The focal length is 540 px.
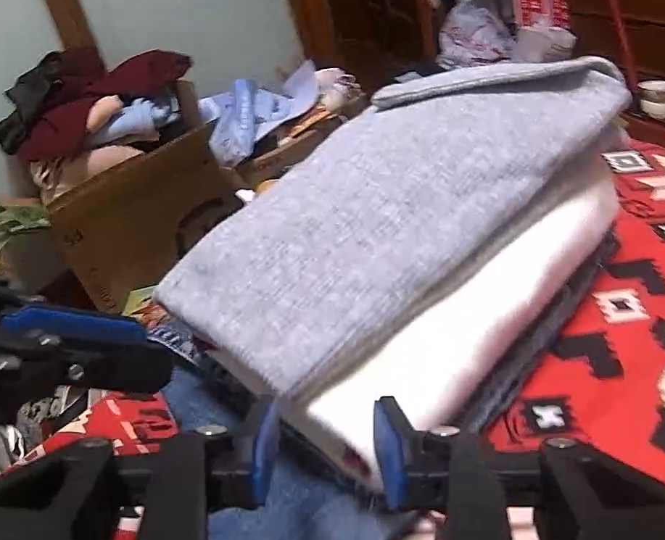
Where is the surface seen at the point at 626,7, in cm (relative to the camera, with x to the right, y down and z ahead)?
(93.8, -83.7, 138.2)

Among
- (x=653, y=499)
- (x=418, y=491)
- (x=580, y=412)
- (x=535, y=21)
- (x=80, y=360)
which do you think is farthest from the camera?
(x=535, y=21)

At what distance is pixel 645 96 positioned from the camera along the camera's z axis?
142.7 cm

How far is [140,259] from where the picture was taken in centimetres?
114.1

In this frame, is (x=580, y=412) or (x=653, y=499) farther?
(x=580, y=412)

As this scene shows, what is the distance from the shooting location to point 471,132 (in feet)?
0.738

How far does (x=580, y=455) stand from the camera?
0.078 m

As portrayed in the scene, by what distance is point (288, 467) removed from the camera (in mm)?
207

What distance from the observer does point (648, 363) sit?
22.6 centimetres

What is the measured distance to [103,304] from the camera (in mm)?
1131

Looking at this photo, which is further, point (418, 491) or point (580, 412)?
point (580, 412)

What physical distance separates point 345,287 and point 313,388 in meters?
0.039

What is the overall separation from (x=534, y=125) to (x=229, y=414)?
189 millimetres

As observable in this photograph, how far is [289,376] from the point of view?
6.72 inches

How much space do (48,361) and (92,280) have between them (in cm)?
107.6

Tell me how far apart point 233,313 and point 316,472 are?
0.071 meters

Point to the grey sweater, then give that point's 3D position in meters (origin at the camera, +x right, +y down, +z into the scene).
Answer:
(402, 221), at (0.027, -0.019, 0.205)

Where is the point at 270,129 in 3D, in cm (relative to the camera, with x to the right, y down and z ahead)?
(-15.2, -34.8, 129.6)
